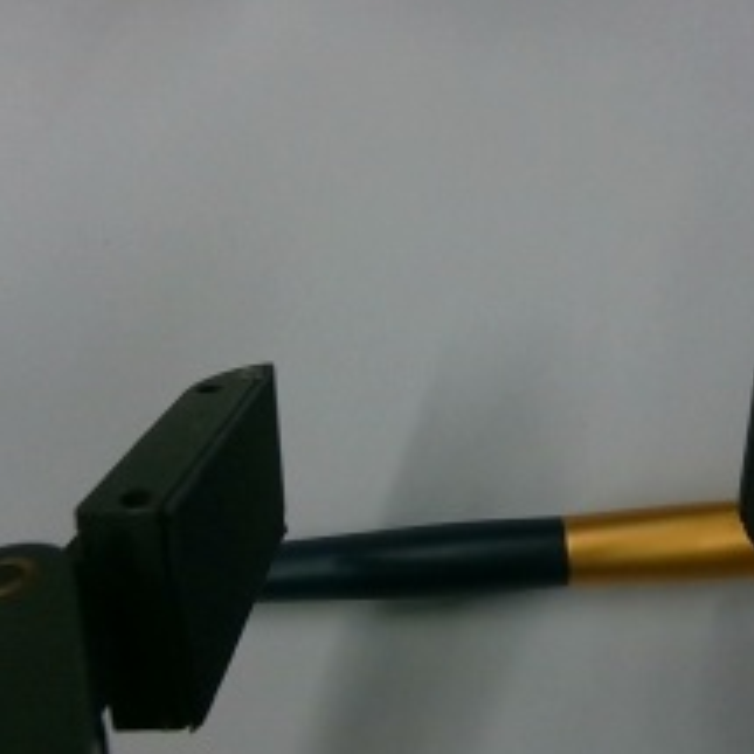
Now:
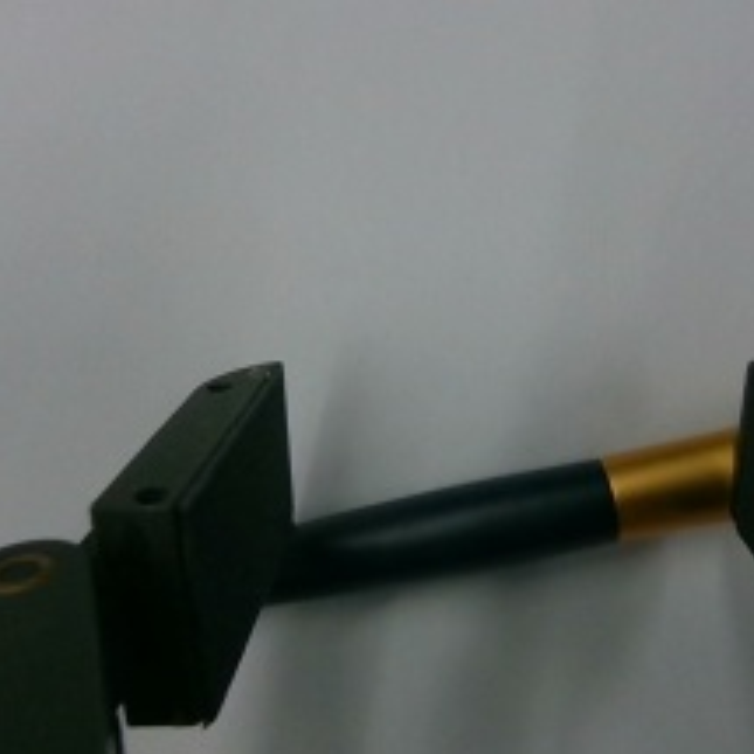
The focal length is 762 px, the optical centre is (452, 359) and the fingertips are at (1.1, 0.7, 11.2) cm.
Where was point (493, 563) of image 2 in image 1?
[461, 592]
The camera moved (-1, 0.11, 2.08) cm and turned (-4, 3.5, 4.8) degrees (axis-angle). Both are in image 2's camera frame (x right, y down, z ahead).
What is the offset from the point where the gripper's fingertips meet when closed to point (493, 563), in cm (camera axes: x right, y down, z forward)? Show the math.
Same point in image 1: (461, 592)
Lens distortion: small
Without the rotation = (461, 592) rotated by (4, -3.5, -4.8) degrees = (432, 535)
Disparity in x = 432 - 493 = -61 px
Pixels from centre = 432 - 452 = -20 px
Depth = (focal length * move right - pixels from centre * move ahead) / disparity = (762 * (-1) - (-20) * 2.08) / (-61) = (-762 - (-41.6)) / (-61) = -720.4 / (-61) = 11.8 cm
Right of the camera = (x - centre x) * depth / focal length = (493 - 452) * 11.8 / 762 = 0.6 cm
Down from the camera = (y - centre y) * depth / focal length = (563 - 359) * 11.8 / 762 = 3.2 cm
From the fingertips = (right, down, depth) - fingertips = (0.6, 3.2, 11.8) - (1.1, 0.7, 11.2) = (-0.5, 2.5, 0.6) cm
Would closing now pinch that exact spot? no
